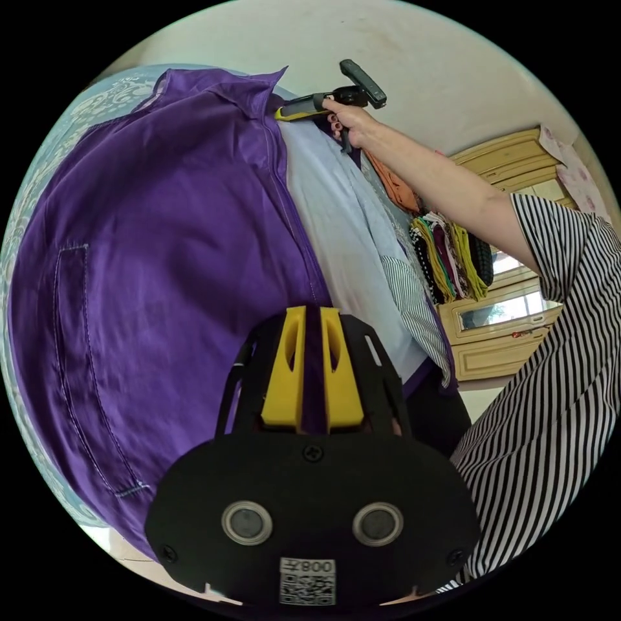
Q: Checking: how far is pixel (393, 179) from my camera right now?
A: 75.9 centimeters
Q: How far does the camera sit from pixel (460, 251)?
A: 65.4 centimeters
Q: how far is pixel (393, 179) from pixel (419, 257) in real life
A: 45.0 centimeters
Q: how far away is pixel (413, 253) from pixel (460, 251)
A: 23.7 centimeters
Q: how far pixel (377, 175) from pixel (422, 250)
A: 46.3 centimeters
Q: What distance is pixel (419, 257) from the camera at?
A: 80.3 centimeters
